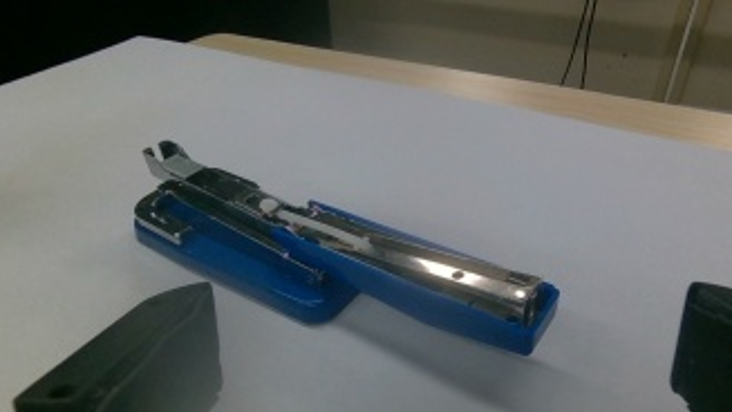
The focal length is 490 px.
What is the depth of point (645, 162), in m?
0.276
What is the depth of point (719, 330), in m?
0.073
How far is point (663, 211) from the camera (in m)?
0.242
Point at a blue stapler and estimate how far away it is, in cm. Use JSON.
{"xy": [296, 256], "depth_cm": 20.1}
